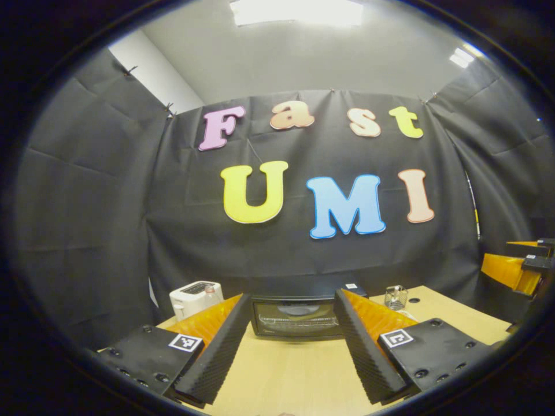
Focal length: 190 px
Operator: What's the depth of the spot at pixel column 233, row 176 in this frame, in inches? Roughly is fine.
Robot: The depth is 37 in.
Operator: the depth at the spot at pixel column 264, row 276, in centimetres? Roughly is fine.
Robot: 82 cm.
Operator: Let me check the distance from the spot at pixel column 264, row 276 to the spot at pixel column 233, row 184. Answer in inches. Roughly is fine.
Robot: They're about 21 in apart.
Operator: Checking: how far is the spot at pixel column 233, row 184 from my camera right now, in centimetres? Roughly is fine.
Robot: Close to 93 cm.
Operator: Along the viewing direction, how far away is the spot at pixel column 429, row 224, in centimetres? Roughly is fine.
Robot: The camera is 72 cm from the spot at pixel column 429, row 224.
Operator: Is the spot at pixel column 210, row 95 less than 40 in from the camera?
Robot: nope
